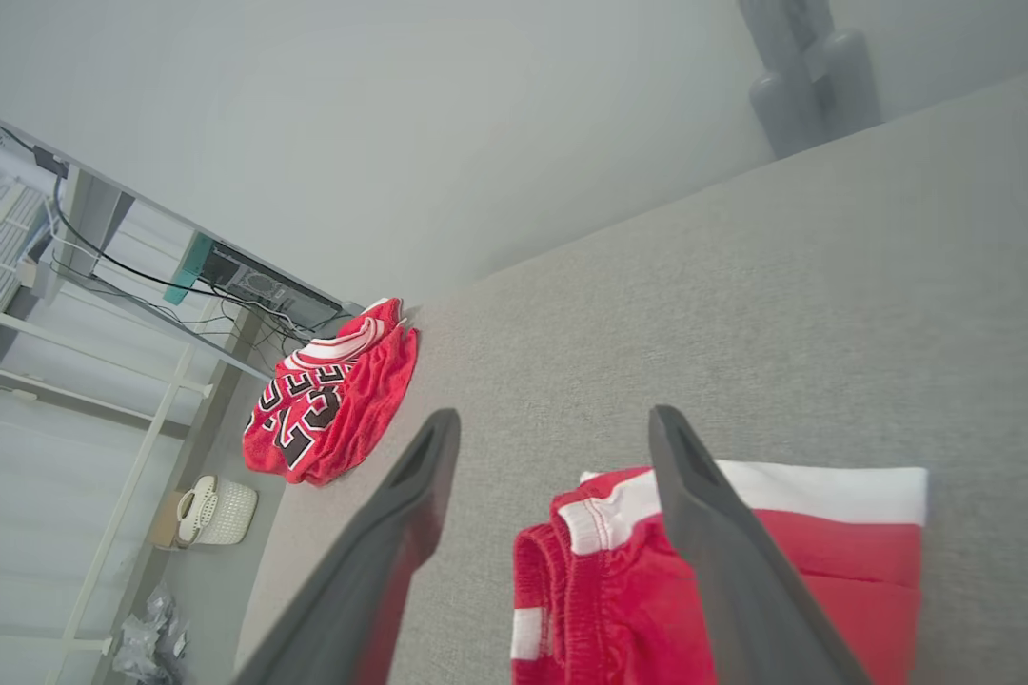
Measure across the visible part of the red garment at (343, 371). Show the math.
True size ≈ 21.7 cm
Opposite edges: (287, 481), (381, 300)
Apparent size = √((381 − 287)² + (481 − 300)²) = 204 px
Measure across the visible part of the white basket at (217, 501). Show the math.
True size ≈ 18.4 cm
Opposite edges: (216, 544), (218, 479)
Apparent size = √((218 − 216)² + (544 − 479)²) = 65 px
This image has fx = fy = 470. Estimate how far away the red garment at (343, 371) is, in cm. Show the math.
Distance from the camera = focal length × true size / apparent size = 470 × 21.7 / 204 = 50.0 cm
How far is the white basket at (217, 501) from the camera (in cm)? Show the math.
Distance from the camera = focal length × true size / apparent size = 470 × 18.4 / 65 = 133.0 cm
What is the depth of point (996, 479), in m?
0.17
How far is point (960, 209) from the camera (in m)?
0.22
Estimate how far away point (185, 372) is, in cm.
182.3
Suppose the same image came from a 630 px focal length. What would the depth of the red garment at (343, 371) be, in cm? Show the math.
Distance from the camera = focal length × true size / apparent size = 630 × 21.7 / 204 = 67.0 cm
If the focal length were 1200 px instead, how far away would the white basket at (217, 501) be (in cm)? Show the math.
Distance from the camera = focal length × true size / apparent size = 1200 × 18.4 / 65 = 339.7 cm
